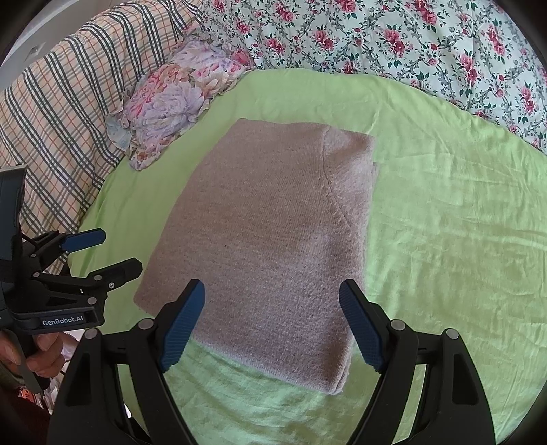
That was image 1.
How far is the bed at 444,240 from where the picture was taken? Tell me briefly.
18.1 centimetres, roughly.

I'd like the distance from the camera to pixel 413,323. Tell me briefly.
14.9 centimetres or so.

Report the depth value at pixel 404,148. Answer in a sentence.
It's 23.9 centimetres away.

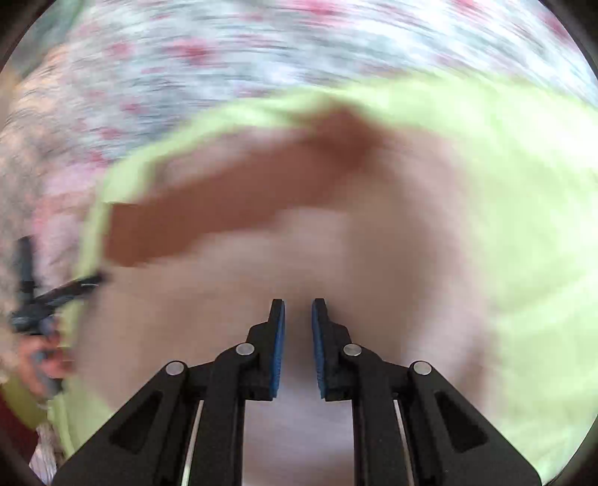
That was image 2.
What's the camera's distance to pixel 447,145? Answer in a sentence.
Pixel 447,145 sits about 13.0 centimetres away.

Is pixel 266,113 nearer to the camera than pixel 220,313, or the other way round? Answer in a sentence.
Pretty sure it's pixel 220,313.

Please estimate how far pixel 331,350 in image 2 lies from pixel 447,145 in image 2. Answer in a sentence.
They're about 15.7 centimetres apart.

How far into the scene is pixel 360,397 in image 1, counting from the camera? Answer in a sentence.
I'd estimate 12.7 centimetres.

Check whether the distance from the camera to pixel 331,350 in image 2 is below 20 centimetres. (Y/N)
Y

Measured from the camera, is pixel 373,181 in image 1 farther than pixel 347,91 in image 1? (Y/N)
N

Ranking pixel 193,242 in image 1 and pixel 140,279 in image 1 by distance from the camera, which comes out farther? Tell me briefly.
pixel 140,279 in image 1

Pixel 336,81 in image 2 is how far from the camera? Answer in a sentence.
I'd say 17.6 centimetres.

